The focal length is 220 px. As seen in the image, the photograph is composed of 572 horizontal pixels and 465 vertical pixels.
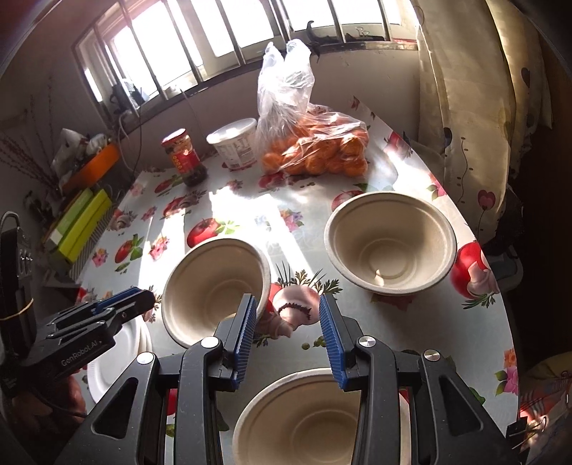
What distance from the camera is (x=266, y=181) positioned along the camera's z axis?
40.2 cm

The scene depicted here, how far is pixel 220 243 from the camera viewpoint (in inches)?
9.73

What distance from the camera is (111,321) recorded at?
117mm

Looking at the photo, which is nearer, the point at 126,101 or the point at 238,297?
the point at 238,297

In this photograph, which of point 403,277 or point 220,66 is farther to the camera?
point 220,66

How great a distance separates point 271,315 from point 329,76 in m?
0.586

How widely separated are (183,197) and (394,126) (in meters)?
0.615

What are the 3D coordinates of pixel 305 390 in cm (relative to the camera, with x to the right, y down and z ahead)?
(1.5, 11.2, 14.0)

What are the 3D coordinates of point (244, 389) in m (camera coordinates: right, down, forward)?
(-0.040, 0.144, 0.179)

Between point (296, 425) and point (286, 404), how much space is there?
3.1 cm

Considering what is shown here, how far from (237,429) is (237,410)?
5.6 cm

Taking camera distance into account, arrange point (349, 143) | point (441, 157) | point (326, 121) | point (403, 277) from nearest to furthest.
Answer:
point (403, 277) < point (349, 143) < point (326, 121) < point (441, 157)

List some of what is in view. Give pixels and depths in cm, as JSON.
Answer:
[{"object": "white tub", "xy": [235, 142], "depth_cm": 41.6}, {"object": "red-labelled jar", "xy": [183, 158], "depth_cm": 43.8}, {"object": "white ribbed paper plate", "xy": [114, 361], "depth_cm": 22.5}]

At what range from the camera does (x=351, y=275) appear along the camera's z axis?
0.566ft

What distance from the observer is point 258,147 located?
1.234 ft

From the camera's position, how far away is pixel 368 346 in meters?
0.075

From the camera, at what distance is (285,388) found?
5.39 inches

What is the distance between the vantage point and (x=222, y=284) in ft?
0.862
